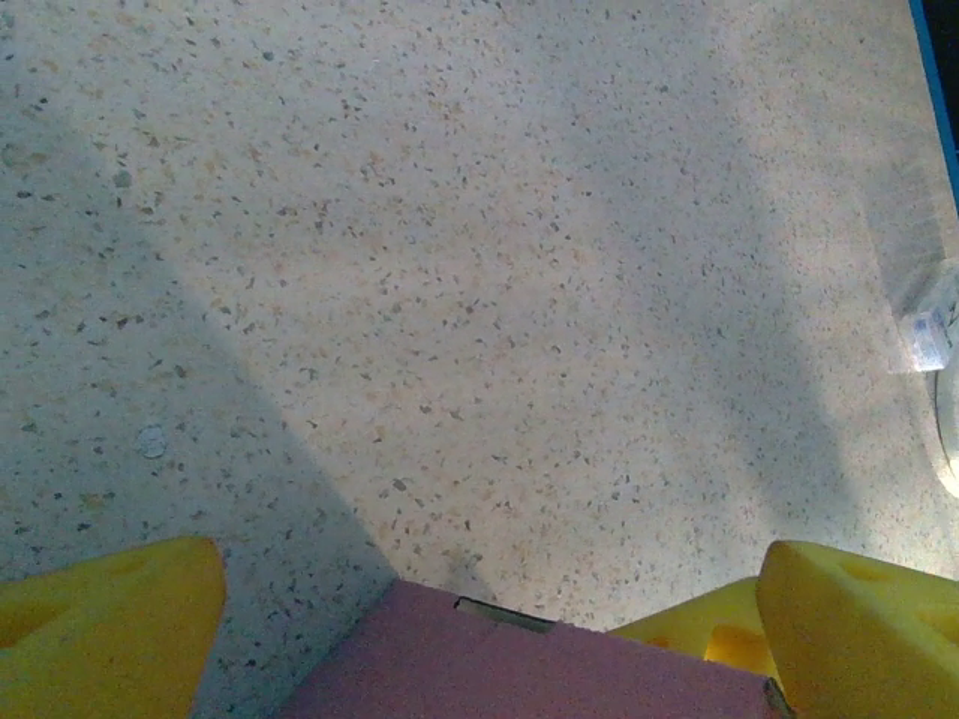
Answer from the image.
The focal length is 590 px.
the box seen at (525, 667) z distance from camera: 11.7 centimetres
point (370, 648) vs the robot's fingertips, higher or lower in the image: lower
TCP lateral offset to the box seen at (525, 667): 0.8 centimetres to the right
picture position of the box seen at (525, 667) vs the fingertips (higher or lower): lower
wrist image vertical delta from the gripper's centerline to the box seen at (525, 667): 3.6 centimetres down
